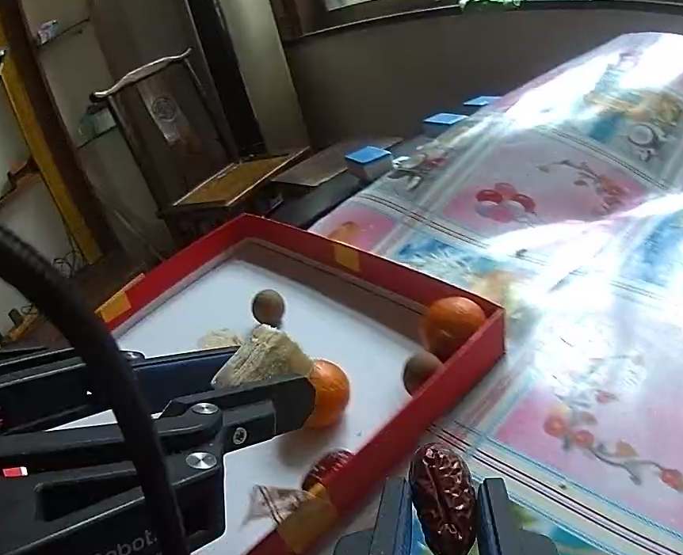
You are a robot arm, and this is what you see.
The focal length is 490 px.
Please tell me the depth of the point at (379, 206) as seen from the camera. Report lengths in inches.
Somewhere near 15.6 in.
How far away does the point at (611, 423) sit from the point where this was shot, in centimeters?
18.7 cm.
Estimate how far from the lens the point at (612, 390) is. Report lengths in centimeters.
That's 20.1 cm.
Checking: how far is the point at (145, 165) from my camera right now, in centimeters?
It's about 161.0 cm away.
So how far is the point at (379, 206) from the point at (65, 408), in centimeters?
My estimate is 30.0 cm.
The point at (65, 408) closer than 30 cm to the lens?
yep
